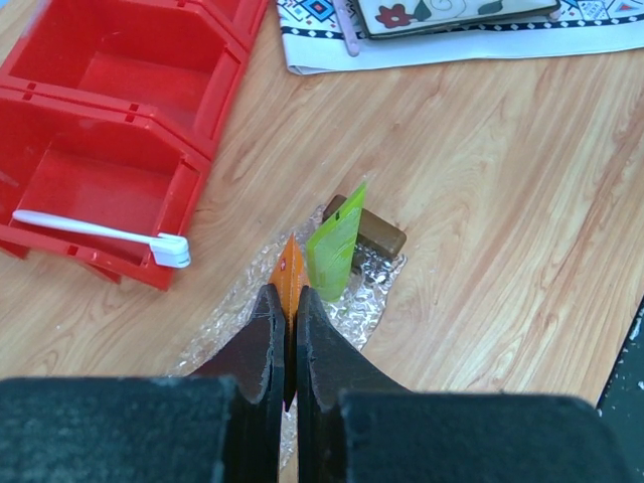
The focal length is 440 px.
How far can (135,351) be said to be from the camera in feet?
1.137

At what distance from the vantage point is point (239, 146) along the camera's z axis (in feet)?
1.366

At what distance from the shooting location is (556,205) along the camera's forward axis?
1.349 feet

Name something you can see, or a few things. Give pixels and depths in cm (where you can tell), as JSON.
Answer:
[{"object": "orange toothpaste tube", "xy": [292, 272], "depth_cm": 12.8}, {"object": "white toothbrush", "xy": [99, 230], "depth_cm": 33.9}, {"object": "brown handle", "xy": [376, 230], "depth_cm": 30.3}, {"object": "clear tray", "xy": [368, 302]}, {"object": "lime green tube", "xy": [335, 246], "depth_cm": 24.2}]

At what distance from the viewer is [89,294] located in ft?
1.181

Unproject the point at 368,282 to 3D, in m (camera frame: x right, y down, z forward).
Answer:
(0.032, 0.028, 0.304)

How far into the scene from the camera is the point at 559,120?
444mm

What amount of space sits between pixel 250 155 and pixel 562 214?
11.57 inches

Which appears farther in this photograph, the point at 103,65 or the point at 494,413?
the point at 103,65

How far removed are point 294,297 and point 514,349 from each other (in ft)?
0.978

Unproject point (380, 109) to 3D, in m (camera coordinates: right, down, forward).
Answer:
(0.058, -0.132, 0.438)

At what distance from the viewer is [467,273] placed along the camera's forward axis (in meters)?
0.385

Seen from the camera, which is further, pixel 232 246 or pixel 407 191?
pixel 407 191

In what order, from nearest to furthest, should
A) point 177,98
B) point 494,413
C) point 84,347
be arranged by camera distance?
point 494,413 < point 84,347 < point 177,98

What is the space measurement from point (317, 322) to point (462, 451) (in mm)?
78

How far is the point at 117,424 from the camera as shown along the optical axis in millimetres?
31

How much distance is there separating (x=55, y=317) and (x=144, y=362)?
0.287 ft

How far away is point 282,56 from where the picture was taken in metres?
0.455
